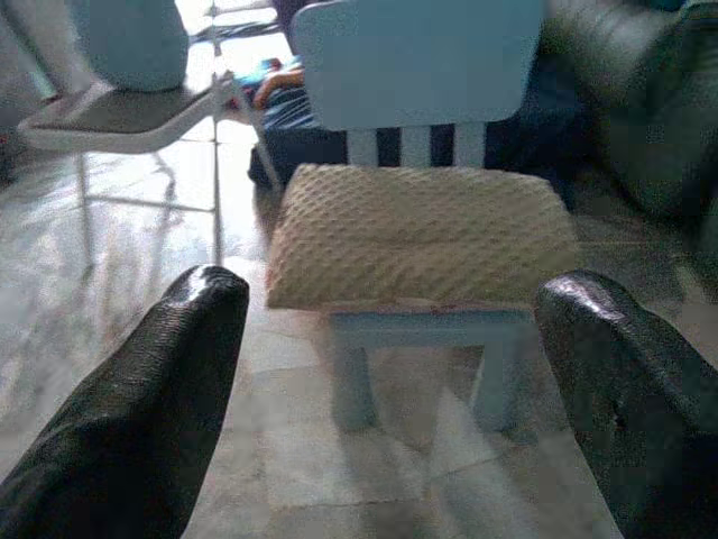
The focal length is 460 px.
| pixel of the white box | No white box in view |
| the pillow at (420, 234) depth | 62.1 centimeters |
| farther from camera (the surface at (472, 149) vs the surface at (226, 366)) | The surface at (472, 149) |
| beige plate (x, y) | Not in this picture |
| measured depth of the surface at (74, 97) | 105.1 centimeters |
